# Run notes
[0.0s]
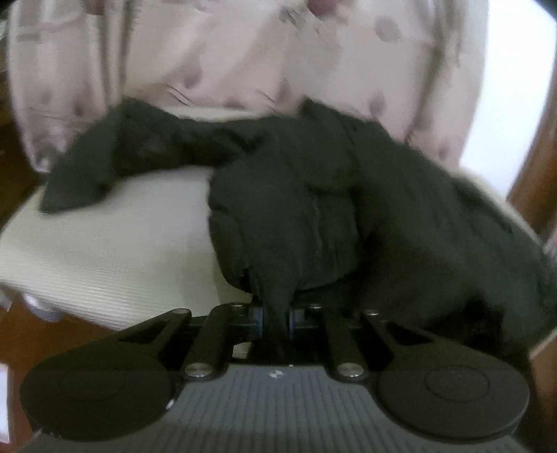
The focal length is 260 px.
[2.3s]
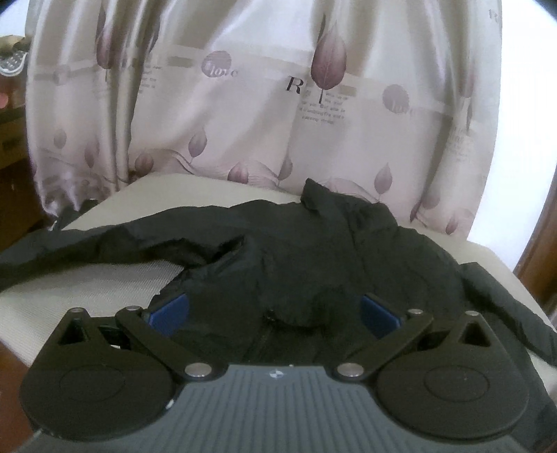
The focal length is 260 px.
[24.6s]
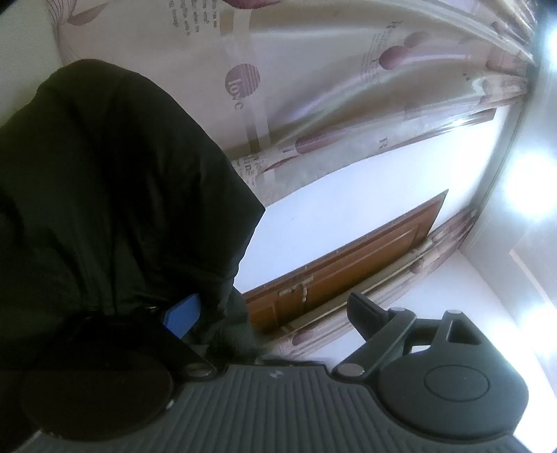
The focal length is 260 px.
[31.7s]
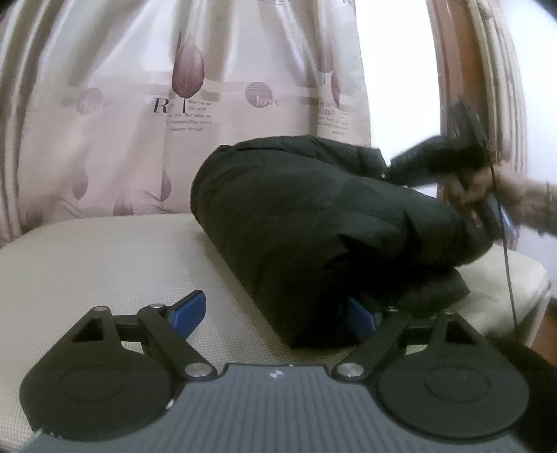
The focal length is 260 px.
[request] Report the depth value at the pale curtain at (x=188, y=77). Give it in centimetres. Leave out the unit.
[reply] 49.0
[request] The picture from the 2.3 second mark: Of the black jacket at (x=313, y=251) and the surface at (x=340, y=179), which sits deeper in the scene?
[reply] surface at (x=340, y=179)
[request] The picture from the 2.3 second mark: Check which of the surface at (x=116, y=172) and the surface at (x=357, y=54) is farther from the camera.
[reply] surface at (x=116, y=172)
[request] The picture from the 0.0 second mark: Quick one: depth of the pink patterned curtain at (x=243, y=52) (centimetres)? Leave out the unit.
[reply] 54.2
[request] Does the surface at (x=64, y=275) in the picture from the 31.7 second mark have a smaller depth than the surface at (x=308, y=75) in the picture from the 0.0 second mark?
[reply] yep
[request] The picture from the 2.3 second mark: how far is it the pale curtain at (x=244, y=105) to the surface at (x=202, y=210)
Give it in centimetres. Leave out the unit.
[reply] 36.6
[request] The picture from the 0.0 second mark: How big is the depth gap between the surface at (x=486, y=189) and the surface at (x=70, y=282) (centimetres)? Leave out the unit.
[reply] 45.3
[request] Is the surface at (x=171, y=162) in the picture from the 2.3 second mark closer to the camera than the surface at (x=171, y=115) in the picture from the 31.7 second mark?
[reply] nope
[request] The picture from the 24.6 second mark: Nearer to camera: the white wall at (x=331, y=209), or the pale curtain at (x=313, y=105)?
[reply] pale curtain
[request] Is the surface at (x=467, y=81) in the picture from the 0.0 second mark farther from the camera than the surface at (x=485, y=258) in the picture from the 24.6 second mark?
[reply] nope
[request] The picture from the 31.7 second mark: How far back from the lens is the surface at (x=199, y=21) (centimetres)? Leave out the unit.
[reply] 46.4
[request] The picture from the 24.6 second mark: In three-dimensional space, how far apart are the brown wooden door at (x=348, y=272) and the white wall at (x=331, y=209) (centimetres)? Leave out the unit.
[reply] 53.3
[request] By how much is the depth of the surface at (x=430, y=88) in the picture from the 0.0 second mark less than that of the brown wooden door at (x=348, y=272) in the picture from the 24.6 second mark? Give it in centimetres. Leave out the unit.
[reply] 78.3
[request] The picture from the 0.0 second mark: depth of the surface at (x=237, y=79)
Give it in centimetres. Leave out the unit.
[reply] 59.2
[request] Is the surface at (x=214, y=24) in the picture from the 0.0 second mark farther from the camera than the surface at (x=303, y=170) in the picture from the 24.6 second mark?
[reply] nope
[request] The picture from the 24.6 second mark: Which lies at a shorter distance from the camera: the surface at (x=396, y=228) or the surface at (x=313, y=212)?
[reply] surface at (x=313, y=212)
